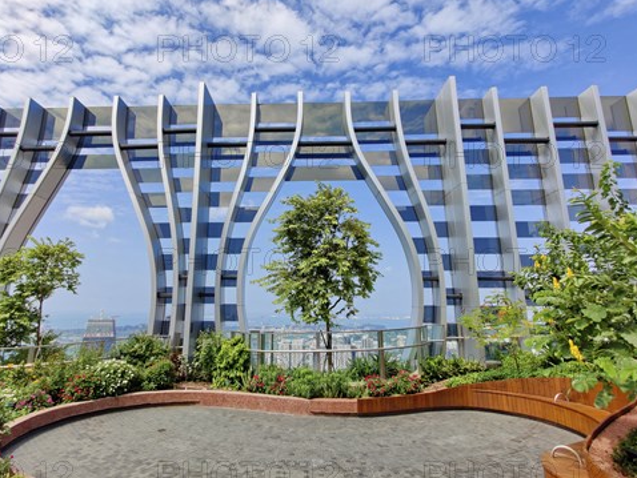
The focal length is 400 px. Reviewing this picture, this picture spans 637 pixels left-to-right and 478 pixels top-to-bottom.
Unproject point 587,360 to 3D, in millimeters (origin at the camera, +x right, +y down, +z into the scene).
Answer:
(2633, 1189, 4188)

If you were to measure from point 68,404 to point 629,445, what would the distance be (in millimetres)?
9166

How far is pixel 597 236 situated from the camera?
14.9 feet

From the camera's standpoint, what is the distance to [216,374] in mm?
10454

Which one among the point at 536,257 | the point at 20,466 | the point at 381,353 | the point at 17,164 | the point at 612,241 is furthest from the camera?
the point at 17,164

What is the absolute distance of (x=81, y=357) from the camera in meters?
9.40

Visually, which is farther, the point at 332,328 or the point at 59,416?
the point at 332,328

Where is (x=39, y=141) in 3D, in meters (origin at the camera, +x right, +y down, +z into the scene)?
(-13.26, -4.62, 17.65)

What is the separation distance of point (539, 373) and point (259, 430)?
6.82 m

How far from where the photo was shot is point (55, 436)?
22.4 ft

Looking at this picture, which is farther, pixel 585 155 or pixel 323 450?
pixel 585 155

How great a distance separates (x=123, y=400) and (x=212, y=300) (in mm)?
8622

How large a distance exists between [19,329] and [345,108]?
1488cm

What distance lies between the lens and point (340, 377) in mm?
9291

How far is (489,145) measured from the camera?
1736 cm

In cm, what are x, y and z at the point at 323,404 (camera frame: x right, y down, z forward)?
(7, 351, 863)

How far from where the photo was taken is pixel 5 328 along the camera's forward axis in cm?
1273

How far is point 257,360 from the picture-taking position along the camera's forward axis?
34.0ft

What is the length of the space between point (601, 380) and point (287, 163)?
14121mm

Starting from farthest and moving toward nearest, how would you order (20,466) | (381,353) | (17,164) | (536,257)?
(17,164) → (381,353) → (536,257) → (20,466)

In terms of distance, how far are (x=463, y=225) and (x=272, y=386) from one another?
34.7 feet

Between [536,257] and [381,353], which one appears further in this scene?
[381,353]

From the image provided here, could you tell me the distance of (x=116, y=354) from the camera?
10.8 metres
